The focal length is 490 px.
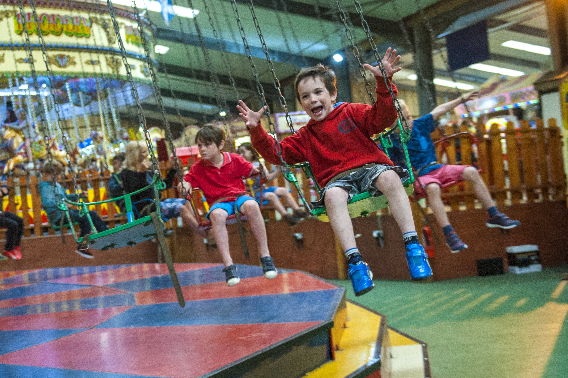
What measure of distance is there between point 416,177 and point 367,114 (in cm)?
138

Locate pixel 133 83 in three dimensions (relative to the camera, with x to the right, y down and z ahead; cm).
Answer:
(-74, -52, 241)

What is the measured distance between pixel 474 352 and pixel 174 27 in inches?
555

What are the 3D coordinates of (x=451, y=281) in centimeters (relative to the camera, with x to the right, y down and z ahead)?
(170, 93, 497)

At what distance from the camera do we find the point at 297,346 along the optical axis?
6.97 ft

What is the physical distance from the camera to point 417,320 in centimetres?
370

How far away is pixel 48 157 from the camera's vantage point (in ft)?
11.0

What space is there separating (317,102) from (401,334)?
1868mm

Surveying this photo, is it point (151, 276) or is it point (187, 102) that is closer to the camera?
point (151, 276)

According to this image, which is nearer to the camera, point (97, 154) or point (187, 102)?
point (97, 154)

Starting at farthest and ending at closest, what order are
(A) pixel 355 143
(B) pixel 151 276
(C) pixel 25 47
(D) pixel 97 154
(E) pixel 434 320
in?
(D) pixel 97 154, (C) pixel 25 47, (B) pixel 151 276, (E) pixel 434 320, (A) pixel 355 143

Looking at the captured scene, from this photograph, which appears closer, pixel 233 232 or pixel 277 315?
pixel 277 315

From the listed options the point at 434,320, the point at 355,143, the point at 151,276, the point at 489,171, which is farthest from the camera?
the point at 489,171

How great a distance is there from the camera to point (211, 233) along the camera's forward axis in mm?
3730

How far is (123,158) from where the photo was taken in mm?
6070

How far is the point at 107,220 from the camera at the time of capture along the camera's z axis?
6309mm

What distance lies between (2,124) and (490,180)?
28.5 ft

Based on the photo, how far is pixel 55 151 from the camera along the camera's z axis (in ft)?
30.9

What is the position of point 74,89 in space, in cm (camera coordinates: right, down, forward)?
(-449, -213, 1052)

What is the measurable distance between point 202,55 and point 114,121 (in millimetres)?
6194

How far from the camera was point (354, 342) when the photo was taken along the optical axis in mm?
2693

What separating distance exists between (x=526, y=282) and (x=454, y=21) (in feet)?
28.8

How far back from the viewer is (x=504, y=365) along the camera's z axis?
103 inches
